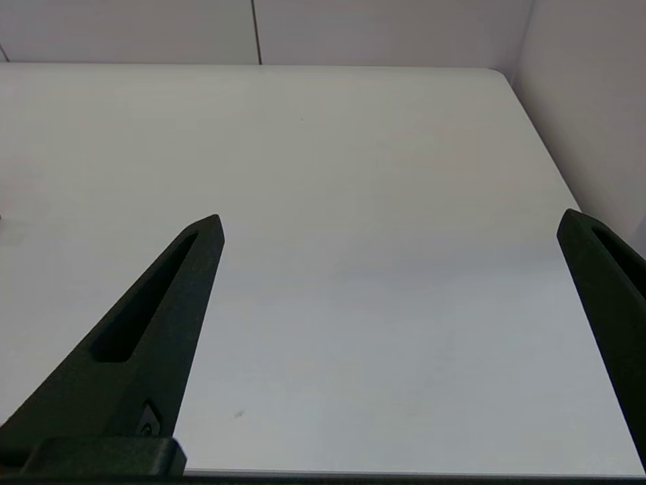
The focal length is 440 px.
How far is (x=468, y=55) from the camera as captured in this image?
650mm

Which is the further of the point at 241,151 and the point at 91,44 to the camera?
the point at 91,44

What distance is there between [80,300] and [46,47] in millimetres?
537

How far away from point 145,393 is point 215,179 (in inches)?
16.03

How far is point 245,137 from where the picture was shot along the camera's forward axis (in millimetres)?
527

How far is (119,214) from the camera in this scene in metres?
0.424

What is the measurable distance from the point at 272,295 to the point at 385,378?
0.111 metres

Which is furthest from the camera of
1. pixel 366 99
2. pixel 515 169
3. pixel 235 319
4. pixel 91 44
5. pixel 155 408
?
pixel 91 44

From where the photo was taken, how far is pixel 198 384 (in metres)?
0.288

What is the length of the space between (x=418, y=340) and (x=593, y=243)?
216 mm

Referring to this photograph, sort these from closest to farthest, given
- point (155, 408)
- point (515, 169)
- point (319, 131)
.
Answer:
point (155, 408) < point (515, 169) < point (319, 131)

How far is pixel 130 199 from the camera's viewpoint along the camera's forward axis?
0.442 metres

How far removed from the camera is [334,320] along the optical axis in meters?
0.323

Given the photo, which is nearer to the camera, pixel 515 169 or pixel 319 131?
pixel 515 169

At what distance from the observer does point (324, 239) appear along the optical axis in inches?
15.33

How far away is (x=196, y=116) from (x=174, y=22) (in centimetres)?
18.0

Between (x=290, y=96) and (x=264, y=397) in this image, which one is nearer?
(x=264, y=397)

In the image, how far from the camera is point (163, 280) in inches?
3.83

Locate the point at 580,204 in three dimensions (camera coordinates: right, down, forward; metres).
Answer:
(0.283, -0.042, 0.460)

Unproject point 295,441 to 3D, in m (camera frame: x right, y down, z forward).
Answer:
(-0.016, 0.118, 0.257)

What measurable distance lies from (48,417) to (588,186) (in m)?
0.503

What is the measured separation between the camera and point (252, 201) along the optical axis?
433mm

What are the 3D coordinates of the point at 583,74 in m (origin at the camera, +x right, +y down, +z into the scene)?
(0.285, -0.184, 0.458)
